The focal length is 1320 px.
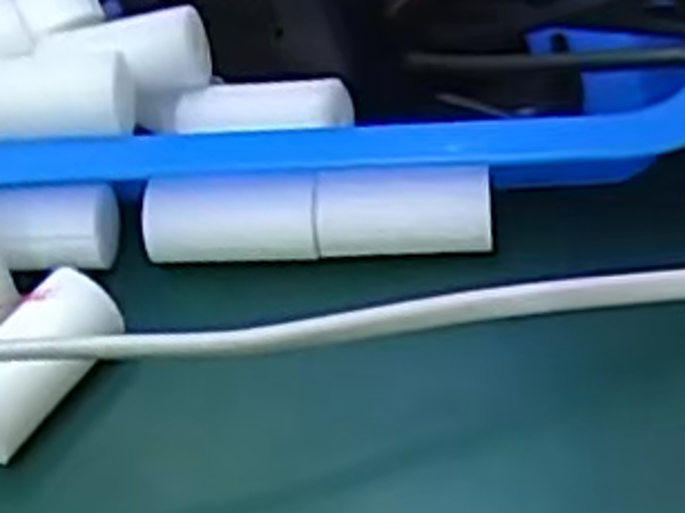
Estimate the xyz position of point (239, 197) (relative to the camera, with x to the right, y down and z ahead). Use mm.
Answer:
(-23, -13, 295)

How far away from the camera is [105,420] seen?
0.277m

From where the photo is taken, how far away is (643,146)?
0.278 m

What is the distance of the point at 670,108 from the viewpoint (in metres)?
0.287

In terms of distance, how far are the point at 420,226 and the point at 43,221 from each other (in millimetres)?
87

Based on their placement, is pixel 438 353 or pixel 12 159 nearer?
pixel 438 353

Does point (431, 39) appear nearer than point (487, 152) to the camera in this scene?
No

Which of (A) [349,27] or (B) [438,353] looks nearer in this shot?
(B) [438,353]

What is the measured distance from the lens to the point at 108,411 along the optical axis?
278 millimetres

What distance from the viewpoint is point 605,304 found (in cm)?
27.1

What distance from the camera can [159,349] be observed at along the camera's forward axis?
0.254 m

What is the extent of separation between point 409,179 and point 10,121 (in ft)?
0.306

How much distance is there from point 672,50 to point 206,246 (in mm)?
115

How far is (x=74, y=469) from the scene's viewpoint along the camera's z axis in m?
0.273

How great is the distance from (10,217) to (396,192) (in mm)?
90

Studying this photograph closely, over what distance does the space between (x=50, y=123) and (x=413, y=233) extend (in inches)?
3.42

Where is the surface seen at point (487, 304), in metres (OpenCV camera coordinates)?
(0.029, 0.010, 0.265)

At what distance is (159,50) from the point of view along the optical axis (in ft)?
1.018

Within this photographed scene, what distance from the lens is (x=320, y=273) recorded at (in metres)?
0.307

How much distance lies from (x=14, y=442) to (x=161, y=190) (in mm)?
64

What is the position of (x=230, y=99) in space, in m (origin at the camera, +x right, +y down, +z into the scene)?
(-0.027, -0.037, 0.312)
